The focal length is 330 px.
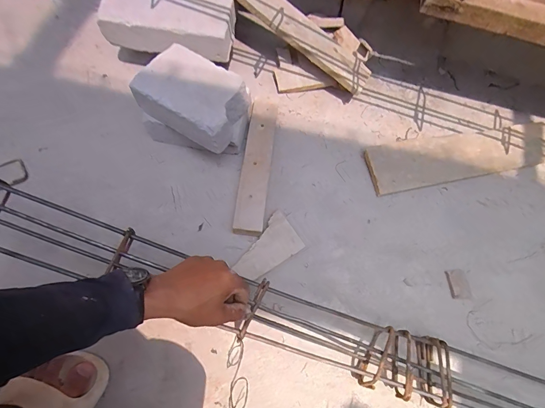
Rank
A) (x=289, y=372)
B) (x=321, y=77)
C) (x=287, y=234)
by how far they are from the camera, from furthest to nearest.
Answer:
(x=321, y=77), (x=287, y=234), (x=289, y=372)

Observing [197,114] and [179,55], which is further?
[179,55]

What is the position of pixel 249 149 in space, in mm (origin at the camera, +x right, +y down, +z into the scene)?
(-47, -114, 690)

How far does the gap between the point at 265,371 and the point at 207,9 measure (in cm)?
69.9

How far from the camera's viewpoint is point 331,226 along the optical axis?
0.669 m

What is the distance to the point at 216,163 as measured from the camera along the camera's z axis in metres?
0.725

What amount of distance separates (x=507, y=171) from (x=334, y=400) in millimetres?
617

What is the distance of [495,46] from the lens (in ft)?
2.596

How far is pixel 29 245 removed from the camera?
1.677 ft

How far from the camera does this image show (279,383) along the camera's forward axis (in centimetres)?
56.9

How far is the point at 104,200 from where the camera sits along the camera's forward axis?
66.9cm

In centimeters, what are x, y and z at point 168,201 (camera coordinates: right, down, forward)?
(-21.4, -0.5, 68.3)

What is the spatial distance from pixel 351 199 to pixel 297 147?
0.162 m

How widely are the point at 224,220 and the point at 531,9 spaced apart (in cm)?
65.7

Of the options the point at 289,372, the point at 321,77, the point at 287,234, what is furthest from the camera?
the point at 321,77

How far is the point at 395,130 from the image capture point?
0.780 metres

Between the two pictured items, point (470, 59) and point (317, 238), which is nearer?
point (317, 238)

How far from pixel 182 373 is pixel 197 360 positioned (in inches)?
1.17

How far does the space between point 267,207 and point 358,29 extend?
0.519 metres

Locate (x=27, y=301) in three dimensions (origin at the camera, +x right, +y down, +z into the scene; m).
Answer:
(-0.241, 0.096, 0.326)

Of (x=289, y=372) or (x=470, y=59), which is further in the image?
(x=470, y=59)

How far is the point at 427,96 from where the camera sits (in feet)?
2.679

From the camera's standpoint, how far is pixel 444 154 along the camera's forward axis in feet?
2.407
